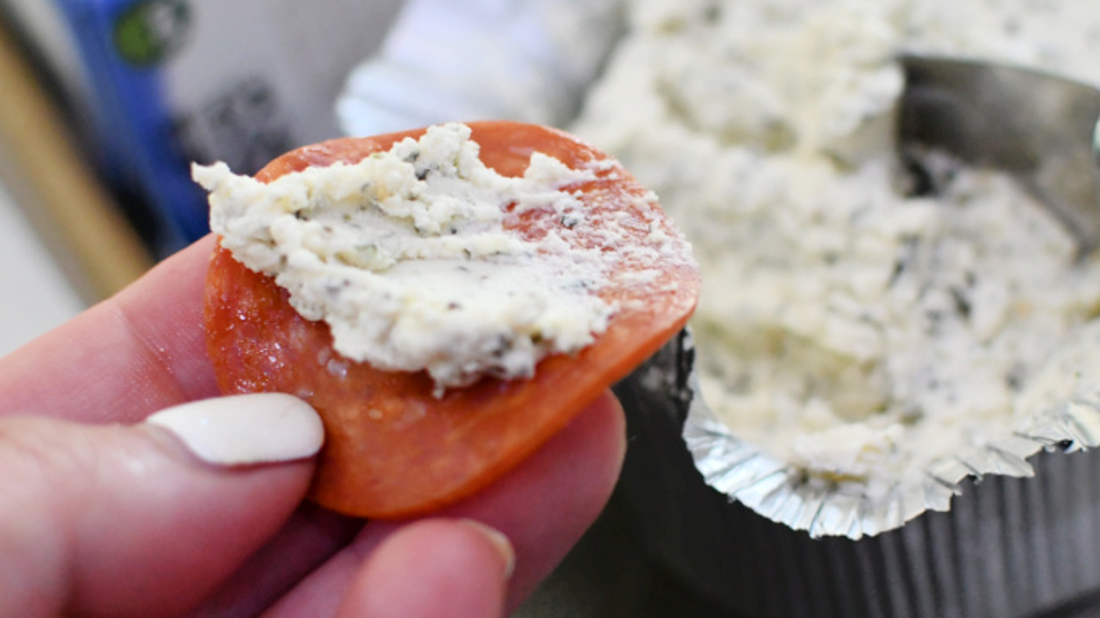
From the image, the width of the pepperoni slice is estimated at 3.6cm.
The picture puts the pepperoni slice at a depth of 13.1cm.
